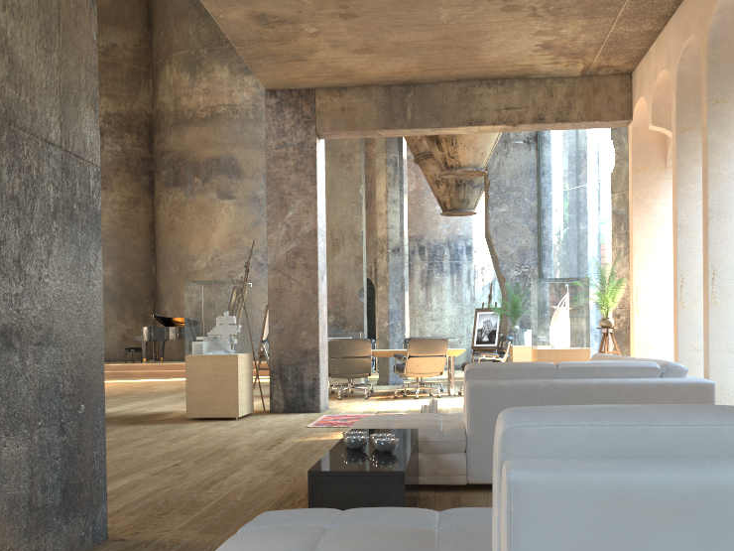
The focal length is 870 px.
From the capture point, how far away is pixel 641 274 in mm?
10121

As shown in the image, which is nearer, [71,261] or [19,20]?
[19,20]

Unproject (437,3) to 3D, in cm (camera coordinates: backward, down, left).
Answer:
(-805, -241, -63)

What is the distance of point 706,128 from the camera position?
733 cm

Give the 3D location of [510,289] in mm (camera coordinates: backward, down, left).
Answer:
(-15942, 263, -2607)

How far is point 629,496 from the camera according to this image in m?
1.58

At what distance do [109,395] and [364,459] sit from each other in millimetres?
11620

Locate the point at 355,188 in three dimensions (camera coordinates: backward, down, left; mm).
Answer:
(-17509, -1712, 228)

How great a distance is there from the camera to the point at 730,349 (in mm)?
7173

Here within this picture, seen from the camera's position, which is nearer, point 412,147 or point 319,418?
point 319,418

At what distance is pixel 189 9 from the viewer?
2498 centimetres

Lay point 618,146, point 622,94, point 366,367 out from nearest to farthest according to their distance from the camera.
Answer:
point 622,94
point 366,367
point 618,146

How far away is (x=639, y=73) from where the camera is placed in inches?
389

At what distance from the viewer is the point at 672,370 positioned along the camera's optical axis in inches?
193

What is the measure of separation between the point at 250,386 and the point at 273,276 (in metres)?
1.36

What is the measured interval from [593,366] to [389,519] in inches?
113

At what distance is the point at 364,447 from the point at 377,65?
21.5 feet

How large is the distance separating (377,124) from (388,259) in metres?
6.16

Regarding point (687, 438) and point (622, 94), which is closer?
point (687, 438)

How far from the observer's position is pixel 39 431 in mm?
3169

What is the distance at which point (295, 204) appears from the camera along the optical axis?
413 inches

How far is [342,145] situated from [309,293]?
7.70 m

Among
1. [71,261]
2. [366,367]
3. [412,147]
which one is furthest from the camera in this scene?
[412,147]
